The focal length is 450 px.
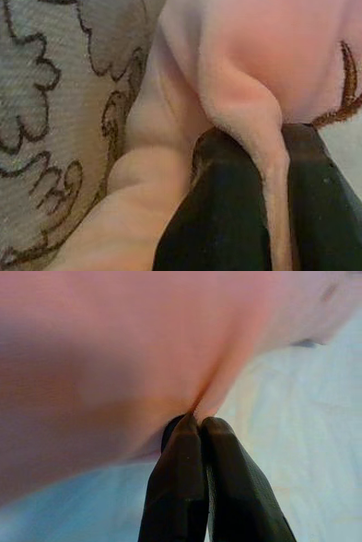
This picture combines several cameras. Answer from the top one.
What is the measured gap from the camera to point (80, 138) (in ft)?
0.42

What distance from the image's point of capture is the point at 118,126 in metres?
0.14

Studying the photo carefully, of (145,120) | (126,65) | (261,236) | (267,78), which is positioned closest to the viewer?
(261,236)

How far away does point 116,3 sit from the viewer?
130 mm

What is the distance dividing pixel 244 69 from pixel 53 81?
0.05m

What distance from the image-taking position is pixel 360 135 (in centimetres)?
9.3

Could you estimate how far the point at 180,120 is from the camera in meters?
0.11

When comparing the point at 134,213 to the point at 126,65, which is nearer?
the point at 134,213

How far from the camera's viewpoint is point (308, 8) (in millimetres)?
97

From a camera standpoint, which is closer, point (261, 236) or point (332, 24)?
point (261, 236)

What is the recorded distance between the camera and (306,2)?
9.7 centimetres

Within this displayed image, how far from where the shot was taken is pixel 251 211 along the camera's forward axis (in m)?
0.07

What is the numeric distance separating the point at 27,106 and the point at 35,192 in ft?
0.07

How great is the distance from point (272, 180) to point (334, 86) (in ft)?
0.12

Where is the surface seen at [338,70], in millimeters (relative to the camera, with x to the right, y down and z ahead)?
(36, -15, 99)

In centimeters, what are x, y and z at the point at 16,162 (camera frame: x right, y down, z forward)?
(-3.7, 0.6, 10.7)

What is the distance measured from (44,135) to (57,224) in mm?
24

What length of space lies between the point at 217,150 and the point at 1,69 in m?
0.05

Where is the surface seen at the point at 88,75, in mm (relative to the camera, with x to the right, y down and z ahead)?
(-25, -17, 126)

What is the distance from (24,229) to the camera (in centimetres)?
11.6

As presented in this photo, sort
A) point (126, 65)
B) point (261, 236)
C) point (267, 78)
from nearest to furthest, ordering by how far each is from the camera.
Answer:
1. point (261, 236)
2. point (267, 78)
3. point (126, 65)

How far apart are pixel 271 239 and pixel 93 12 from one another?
0.08 m

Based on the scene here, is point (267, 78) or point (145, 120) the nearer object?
point (267, 78)
